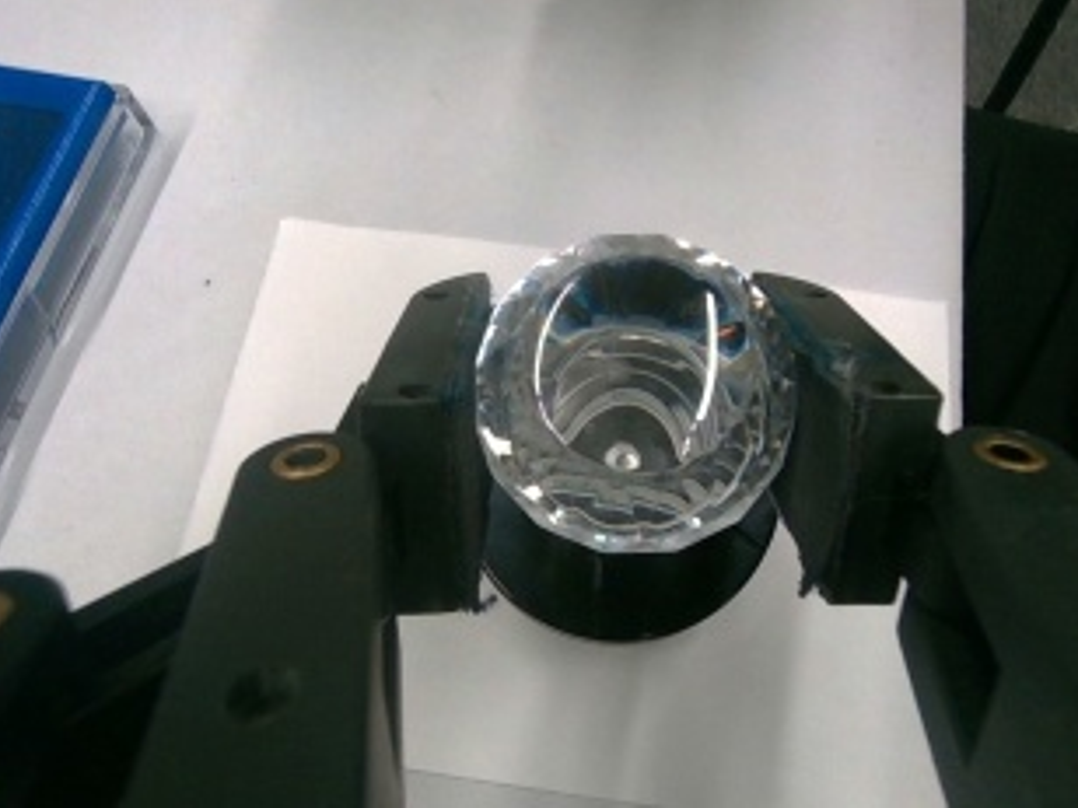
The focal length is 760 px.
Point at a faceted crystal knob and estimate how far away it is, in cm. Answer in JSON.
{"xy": [610, 410], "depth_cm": 9.4}
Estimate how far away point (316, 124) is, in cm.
17.9
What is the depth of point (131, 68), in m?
0.185
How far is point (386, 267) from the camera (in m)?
0.166
